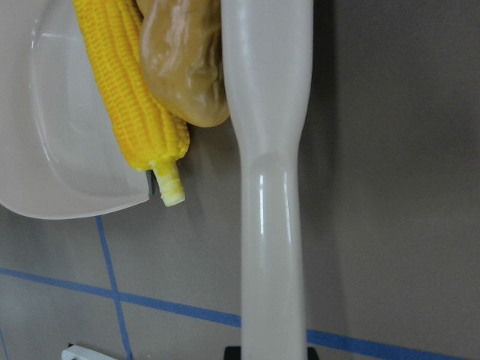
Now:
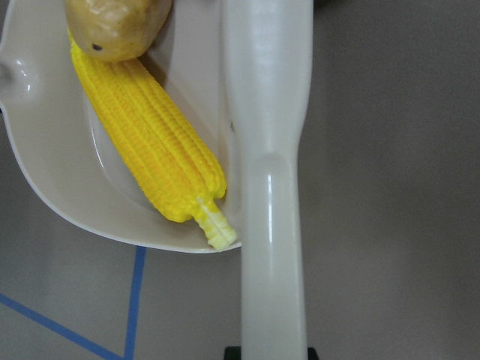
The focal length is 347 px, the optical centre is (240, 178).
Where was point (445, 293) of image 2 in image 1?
hidden
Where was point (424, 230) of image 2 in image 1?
hidden
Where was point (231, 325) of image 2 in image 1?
[158, 229]
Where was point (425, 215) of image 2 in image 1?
hidden
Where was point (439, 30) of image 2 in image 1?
out of view
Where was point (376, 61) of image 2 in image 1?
out of view
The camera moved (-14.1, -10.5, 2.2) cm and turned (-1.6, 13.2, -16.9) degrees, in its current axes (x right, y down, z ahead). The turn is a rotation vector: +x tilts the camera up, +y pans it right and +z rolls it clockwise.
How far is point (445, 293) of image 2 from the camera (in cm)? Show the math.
Match in image 1: hidden, so can't triangulate
Depth ~ 19.7 cm
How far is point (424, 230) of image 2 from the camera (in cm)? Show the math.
Match in image 1: hidden, so can't triangulate
Depth ~ 20.0 cm
